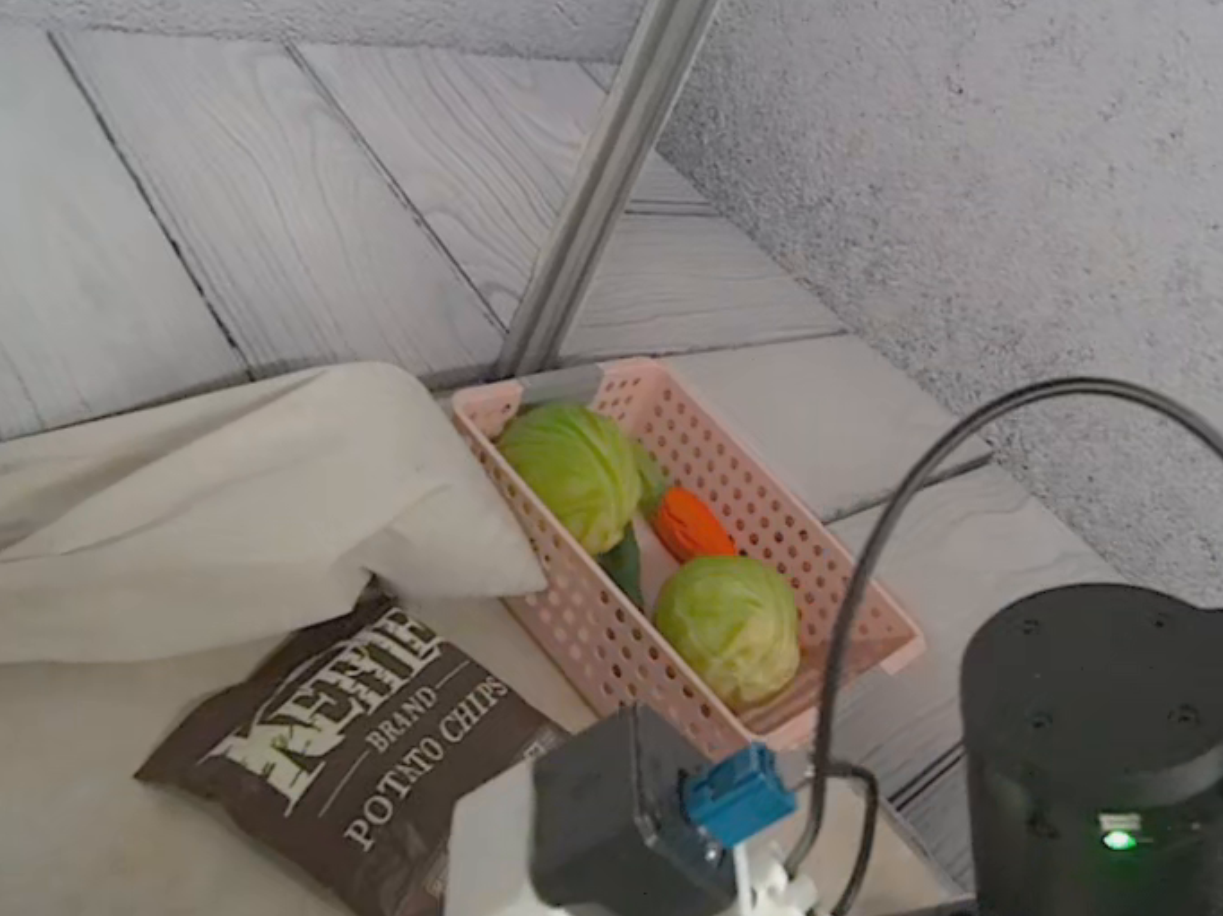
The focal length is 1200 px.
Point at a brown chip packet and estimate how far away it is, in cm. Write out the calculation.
Location: (343, 744)
Endpoints: (276, 854), (438, 633)
Size in pixels = √((438 − 276)² + (854 − 633)²) = 274 px
Actual size ≈ 13.6 cm
Distance = focal length × actual size ÷ size in pixels = 1200 × 13.6 ÷ 274 = 59.6 cm
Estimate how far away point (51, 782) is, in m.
0.527
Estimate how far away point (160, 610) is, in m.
0.575
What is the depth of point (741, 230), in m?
0.882
